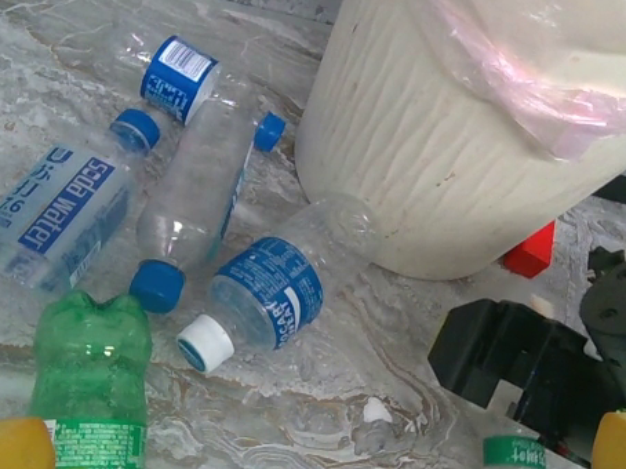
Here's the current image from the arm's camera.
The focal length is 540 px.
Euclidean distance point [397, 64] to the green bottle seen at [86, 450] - 10.3 in
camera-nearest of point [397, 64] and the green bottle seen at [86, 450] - the green bottle seen at [86, 450]
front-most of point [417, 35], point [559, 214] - point [417, 35]
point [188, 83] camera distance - 16.3 in
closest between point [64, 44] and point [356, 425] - point [356, 425]
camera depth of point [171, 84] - 16.3 in
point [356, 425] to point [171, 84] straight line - 11.2 in
